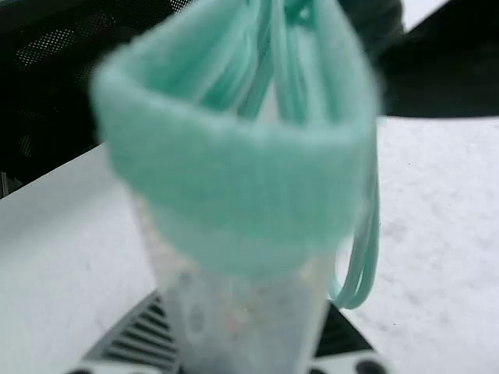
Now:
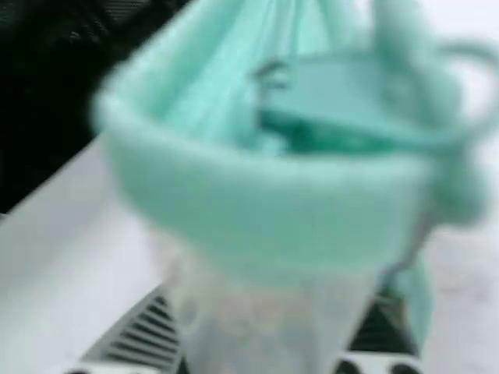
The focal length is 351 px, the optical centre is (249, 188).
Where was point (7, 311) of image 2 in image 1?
[33, 247]
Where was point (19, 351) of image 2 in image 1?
[38, 274]
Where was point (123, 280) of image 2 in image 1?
[135, 230]
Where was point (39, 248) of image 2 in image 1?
[70, 207]
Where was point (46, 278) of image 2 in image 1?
[72, 226]
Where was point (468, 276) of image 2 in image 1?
[391, 238]
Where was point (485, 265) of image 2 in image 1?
[404, 231]
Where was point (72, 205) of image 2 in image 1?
[103, 179]
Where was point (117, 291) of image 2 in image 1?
[129, 237]
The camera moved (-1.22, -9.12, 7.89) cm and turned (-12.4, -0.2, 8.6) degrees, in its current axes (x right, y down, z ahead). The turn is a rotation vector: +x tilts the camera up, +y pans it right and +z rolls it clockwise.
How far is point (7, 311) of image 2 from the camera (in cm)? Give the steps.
Match in image 1: (33, 247)
Lens distortion: small
With the camera's turn undone = (33, 247) rotated by (12.4, 0.2, -8.6) degrees = (45, 201)
Parallax in y = 201 − 311 = -110 px
Pixels from centre = 201 − 188 = 13 px
Depth = (focal length × move down − pixels from centre × move ahead) / parallax = (351 × (-9.12) − 13 × 7.89) / (-110) = (-3201.12 − 102.57) / (-110) = -3303.69 / (-110) = 30.0 cm
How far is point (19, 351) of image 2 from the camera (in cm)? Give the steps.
Match in image 1: (38, 274)
Lens distortion: small
With the camera's turn undone = (38, 274) rotated by (12.4, 0.2, -8.6) degrees = (57, 226)
Parallax in y = 226 − 351 = -125 px
Pixels from centre = 226 − 188 = 38 px
Depth = (focal length × move down − pixels from centre × move ahead) / parallax = (351 × (-9.12) − 38 × 7.89) / (-125) = (-3201.12 − 299.82) / (-125) = -3500.94 / (-125) = 28.0 cm
